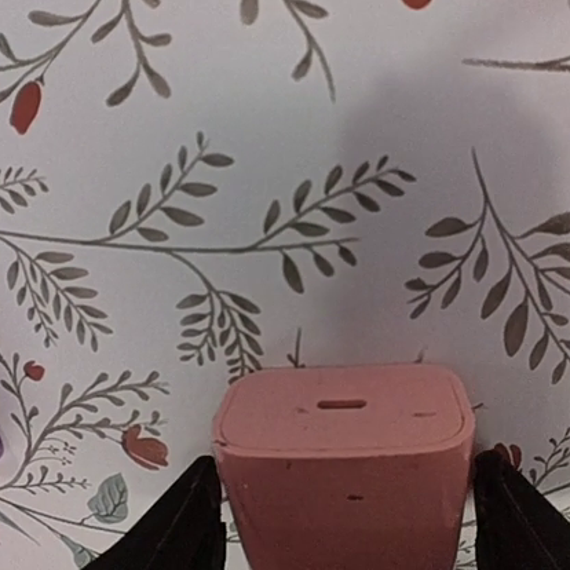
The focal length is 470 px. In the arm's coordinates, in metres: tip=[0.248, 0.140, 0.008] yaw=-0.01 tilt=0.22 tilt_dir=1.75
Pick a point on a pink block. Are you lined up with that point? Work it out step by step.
Pink block: pixel (344, 463)
Where the gripper would land: (347, 478)
Gap right in the picture ≈ 0.001 m
Gap up in the picture ≈ 0.024 m
Picture right, in the arm's axes = (cos(yaw), sin(yaw)) = (cos(-0.01), sin(-0.01)) = (1.000, -0.010)
Picture up, in the arm's axes = (-sin(yaw), cos(yaw)) = (0.010, 1.000)
Move = gap right × picture right + gap up × picture up = 0.001 × (1.000, -0.010) + 0.024 × (0.010, 1.000) = (0.001, 0.024) m
Goal = tip + move = (0.248, 0.140) + (0.001, 0.024) = (0.249, 0.164) m
Distance to move = √(0.001² + 0.024²) = 0.024 m
Lined up (within 0.02 m)? 0.024 ≥ 0.02, so no
